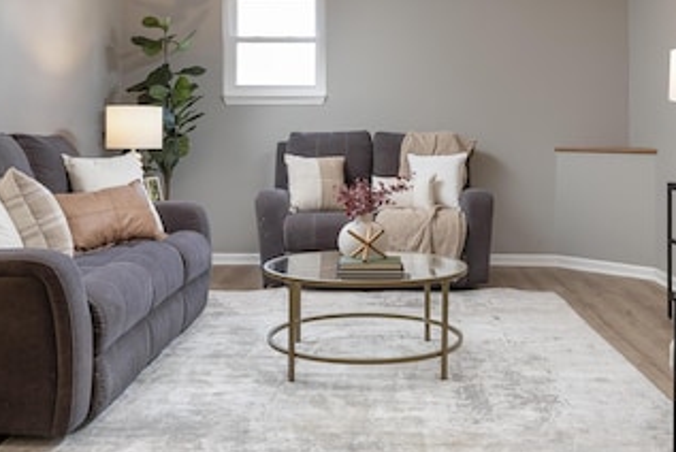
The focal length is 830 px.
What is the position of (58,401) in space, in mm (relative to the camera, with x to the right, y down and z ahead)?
(-885, 551, 2716)

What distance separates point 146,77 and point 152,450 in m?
4.19

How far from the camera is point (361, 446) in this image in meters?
2.75

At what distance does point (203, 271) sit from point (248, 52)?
2.62 metres

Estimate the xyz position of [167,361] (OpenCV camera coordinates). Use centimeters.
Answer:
(-74, 58, 371)

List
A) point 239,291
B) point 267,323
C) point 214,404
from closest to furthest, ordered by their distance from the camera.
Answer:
1. point 214,404
2. point 267,323
3. point 239,291

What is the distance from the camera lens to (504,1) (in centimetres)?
622

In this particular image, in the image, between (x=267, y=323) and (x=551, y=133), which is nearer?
(x=267, y=323)

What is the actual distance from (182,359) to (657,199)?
145 inches

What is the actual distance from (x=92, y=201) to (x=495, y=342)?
2.01m

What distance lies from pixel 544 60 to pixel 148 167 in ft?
10.2

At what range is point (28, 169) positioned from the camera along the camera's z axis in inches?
156

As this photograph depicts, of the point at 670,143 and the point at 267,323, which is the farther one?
the point at 670,143

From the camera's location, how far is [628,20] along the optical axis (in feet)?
20.4

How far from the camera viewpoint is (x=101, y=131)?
596 cm

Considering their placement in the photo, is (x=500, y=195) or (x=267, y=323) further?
(x=500, y=195)

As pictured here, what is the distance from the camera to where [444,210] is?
17.6ft

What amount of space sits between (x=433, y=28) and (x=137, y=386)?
12.8 ft

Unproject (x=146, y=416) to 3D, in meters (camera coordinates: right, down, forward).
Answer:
(-0.68, 0.67, 3.02)

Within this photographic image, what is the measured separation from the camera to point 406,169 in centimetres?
583

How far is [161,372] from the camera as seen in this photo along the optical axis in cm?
356

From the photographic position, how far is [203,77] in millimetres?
6405

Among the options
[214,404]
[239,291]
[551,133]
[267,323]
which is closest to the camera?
[214,404]
